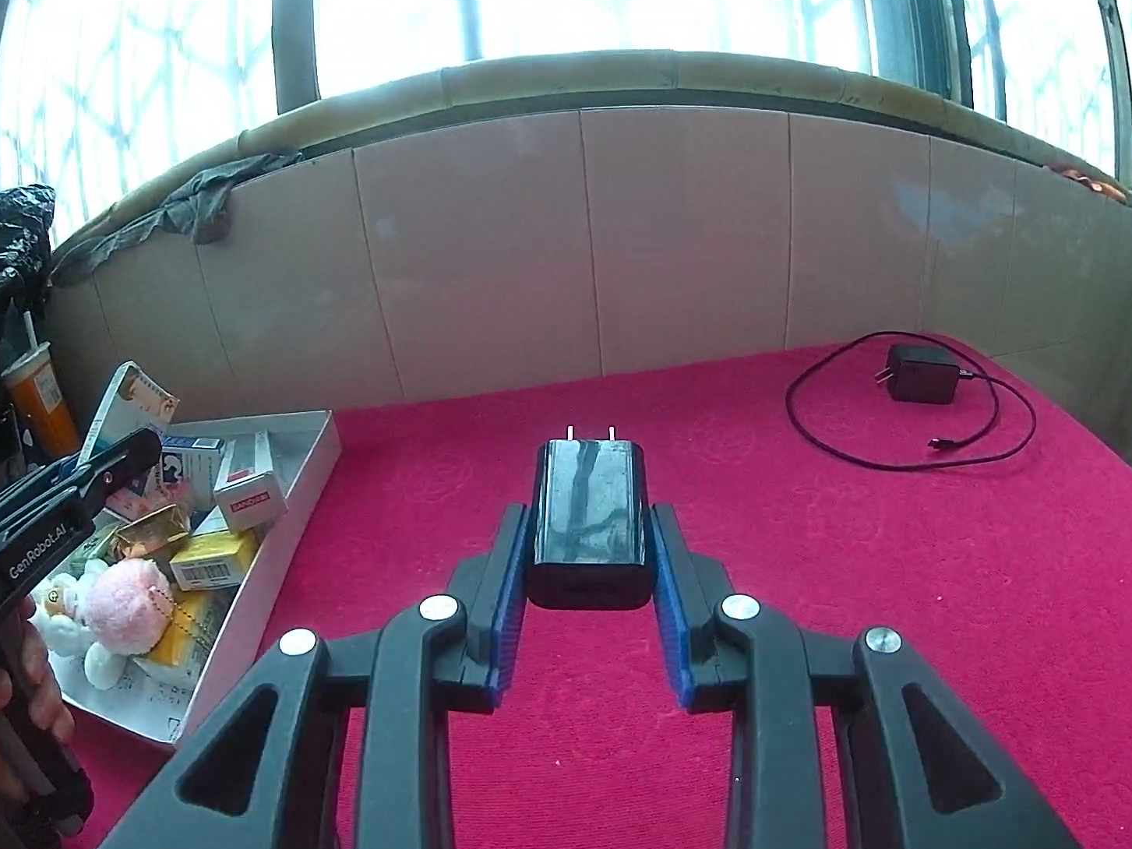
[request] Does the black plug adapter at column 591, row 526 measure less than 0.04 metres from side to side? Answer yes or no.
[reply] Yes
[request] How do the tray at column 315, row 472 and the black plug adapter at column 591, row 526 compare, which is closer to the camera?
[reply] The black plug adapter is nearer the lens.
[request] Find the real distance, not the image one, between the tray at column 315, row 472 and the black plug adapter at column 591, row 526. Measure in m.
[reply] That's roughly 0.303 metres.
